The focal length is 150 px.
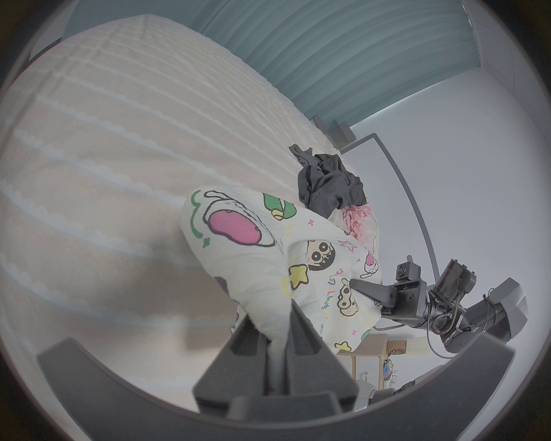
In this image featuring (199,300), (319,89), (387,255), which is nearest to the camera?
(199,300)

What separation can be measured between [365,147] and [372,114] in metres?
0.50

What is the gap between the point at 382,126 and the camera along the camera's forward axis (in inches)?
45.57

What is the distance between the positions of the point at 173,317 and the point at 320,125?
1.81m

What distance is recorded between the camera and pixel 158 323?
0.376 ft

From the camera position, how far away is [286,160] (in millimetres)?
474

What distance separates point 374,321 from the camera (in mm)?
158

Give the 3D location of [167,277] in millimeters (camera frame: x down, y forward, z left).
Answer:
(67, 145, 127)

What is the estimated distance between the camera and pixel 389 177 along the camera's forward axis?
104.0 centimetres

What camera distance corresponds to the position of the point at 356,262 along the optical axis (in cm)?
16.2

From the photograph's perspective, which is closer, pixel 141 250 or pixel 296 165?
pixel 141 250

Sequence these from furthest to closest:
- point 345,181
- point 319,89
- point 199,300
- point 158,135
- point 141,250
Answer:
1. point 319,89
2. point 345,181
3. point 158,135
4. point 199,300
5. point 141,250

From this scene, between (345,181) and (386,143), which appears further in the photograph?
(386,143)

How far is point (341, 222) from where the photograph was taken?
25.24 inches

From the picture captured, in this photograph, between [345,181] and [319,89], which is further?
[319,89]

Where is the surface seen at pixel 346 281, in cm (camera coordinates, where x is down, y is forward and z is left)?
(7.4, 16.2, -8.6)

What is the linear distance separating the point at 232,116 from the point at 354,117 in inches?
66.67

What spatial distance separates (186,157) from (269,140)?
11.87 inches

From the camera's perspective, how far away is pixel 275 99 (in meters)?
0.68

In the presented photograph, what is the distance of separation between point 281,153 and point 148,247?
44.7 centimetres

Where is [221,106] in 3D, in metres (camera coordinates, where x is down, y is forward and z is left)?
(-0.309, 0.327, 0.146)

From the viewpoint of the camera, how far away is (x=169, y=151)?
19.4 centimetres

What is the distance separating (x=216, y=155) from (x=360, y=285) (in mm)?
322
